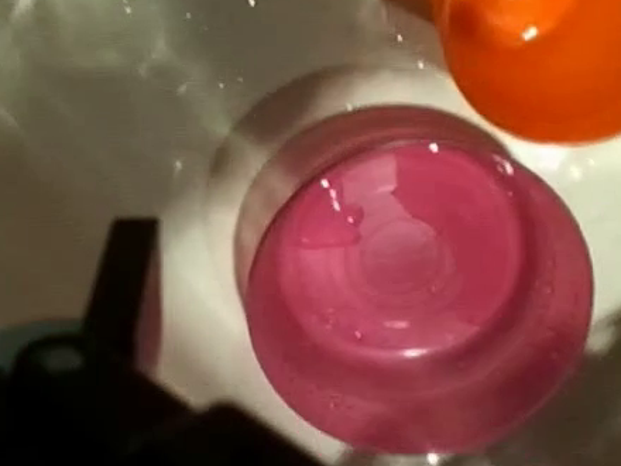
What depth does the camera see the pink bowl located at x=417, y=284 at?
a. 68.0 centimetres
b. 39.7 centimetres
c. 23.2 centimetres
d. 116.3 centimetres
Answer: b.
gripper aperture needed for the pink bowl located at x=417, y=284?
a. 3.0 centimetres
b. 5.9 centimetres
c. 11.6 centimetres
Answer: c.
